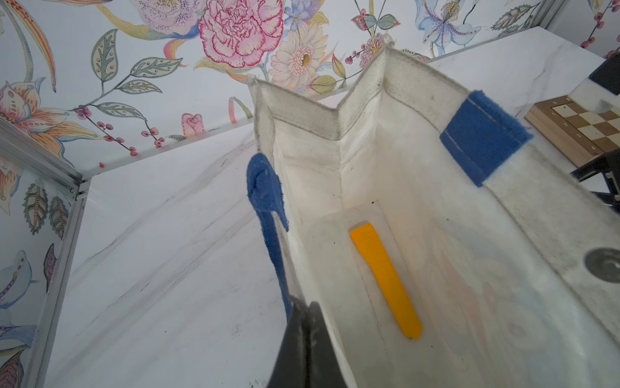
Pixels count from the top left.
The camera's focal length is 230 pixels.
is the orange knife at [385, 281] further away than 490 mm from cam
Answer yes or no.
no

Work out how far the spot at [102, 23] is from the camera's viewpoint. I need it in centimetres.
Depth: 33.9 cm.

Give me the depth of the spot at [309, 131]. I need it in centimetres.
Depth: 19.3 cm.

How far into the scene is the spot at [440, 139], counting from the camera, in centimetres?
It's about 17.3 cm away.

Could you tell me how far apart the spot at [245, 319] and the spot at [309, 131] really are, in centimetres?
25.0 cm or so.

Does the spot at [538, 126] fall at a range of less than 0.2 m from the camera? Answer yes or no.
no

